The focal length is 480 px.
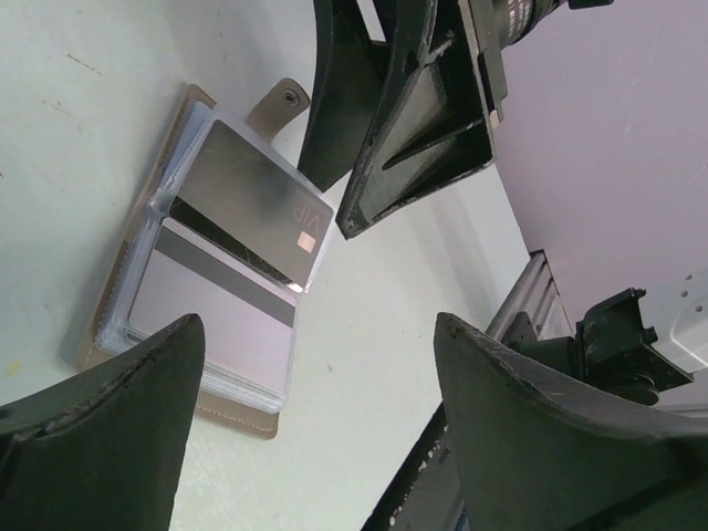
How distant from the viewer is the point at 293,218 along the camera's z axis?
10.09 inches

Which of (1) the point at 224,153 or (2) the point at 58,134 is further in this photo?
(1) the point at 224,153

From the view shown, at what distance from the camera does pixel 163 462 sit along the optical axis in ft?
0.351

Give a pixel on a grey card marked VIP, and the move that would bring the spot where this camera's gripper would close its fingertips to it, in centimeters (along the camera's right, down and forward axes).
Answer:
(256, 211), offset (-3.9, -4.6, 9.0)

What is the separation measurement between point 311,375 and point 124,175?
0.473 ft

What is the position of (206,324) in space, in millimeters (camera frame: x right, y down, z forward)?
(-64, 26, 202)

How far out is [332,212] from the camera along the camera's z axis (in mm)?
280

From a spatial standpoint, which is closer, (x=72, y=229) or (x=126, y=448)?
(x=126, y=448)

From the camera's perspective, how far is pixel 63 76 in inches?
7.62

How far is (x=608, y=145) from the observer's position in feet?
2.219

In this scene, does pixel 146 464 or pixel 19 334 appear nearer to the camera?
pixel 146 464

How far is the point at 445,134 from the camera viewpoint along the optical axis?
0.221m

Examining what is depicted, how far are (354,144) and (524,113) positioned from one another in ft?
1.757

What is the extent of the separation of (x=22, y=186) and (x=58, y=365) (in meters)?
0.068

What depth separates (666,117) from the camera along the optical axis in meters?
0.635

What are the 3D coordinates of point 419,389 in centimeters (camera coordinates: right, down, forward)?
(4.9, 9.4, 36.1)

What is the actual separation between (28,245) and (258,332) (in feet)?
0.337

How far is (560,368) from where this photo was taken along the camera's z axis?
1.516 feet
